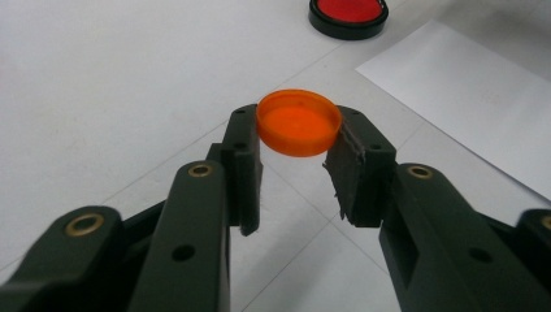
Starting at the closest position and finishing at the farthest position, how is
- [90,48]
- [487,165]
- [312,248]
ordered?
[312,248] < [487,165] < [90,48]

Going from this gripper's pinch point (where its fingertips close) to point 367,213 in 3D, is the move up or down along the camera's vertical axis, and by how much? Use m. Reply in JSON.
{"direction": "down", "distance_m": 0.023}

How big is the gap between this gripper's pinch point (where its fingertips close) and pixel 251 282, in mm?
72

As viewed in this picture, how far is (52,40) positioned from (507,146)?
349 millimetres

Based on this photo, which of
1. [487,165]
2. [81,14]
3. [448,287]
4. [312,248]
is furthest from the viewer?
[81,14]

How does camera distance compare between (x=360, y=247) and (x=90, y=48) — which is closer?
(x=360, y=247)

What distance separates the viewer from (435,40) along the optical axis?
24.2 cm

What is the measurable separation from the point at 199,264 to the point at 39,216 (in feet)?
0.49

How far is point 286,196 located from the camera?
0.16 metres

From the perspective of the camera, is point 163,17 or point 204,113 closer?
point 204,113

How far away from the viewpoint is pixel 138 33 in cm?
24.0

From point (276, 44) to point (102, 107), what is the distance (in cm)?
14.0

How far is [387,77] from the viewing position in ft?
0.71

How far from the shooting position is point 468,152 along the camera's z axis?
17.8cm

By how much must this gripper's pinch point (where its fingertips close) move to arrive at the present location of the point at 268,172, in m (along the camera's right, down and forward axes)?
(-0.009, 0.014, 0.060)

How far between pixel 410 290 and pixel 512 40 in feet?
0.92

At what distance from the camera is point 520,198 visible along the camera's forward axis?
16.1 cm

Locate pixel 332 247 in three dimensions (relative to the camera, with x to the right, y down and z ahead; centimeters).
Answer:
(2.9, 4.7, 14.4)

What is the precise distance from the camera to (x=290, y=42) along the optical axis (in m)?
0.24

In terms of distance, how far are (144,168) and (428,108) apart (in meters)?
0.19

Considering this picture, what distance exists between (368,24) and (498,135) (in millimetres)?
128

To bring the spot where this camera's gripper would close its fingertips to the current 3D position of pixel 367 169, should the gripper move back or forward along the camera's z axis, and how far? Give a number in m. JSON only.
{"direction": "back", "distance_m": 0.023}

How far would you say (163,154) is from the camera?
0.17m

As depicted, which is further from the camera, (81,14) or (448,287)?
(81,14)

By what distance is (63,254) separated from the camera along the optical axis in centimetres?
5.2

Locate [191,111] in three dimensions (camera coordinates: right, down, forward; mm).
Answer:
(-57, -31, 193)

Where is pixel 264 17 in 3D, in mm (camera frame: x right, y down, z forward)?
(-10, -126, 256)
